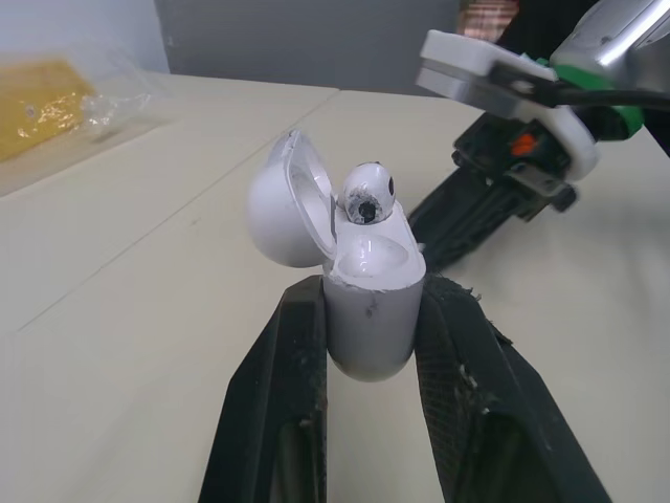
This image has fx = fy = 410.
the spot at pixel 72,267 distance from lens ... 25.5 cm
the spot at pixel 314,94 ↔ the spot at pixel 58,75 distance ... 32.5 cm
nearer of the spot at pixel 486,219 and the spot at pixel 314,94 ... the spot at pixel 486,219
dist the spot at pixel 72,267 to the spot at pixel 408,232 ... 24.5 cm
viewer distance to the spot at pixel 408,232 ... 9.1 cm
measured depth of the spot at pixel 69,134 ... 43.8 cm
